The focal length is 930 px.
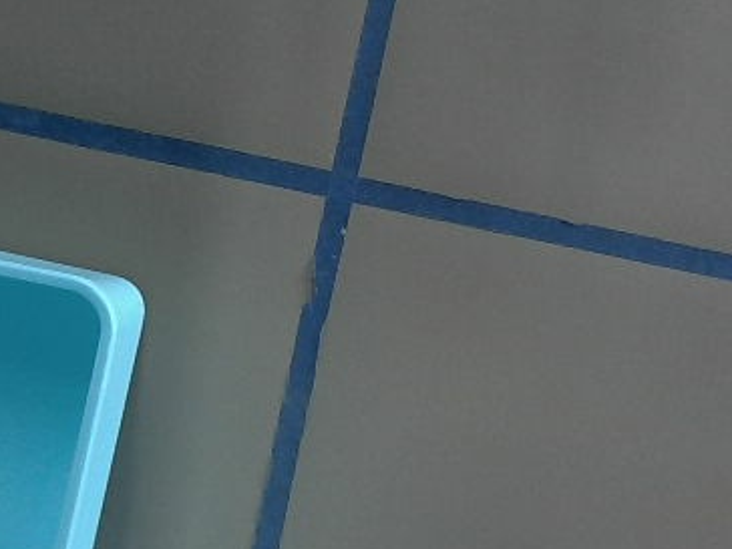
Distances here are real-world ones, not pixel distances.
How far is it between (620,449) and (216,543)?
16.1 centimetres

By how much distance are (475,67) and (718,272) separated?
12.5cm

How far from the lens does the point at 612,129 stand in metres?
0.361

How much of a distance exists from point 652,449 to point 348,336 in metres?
0.127

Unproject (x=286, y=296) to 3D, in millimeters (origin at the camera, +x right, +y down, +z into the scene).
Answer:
(-31, 8, 358)

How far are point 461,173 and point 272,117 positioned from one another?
76mm

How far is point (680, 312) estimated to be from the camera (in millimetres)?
367

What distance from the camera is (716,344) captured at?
0.369m

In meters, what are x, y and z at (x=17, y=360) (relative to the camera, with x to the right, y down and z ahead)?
(-0.131, 0.032, 0.349)

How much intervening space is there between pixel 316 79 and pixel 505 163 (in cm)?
8.0

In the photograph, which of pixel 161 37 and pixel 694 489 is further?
pixel 694 489

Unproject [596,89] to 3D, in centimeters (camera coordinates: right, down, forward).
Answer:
(8.9, -7.2, 36.0)

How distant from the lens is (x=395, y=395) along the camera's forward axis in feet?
1.189

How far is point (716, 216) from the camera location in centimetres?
36.6

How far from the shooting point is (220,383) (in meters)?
0.358

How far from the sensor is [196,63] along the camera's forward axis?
0.350m

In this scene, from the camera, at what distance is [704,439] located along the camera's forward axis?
1.217 ft

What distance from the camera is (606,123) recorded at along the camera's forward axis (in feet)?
1.184
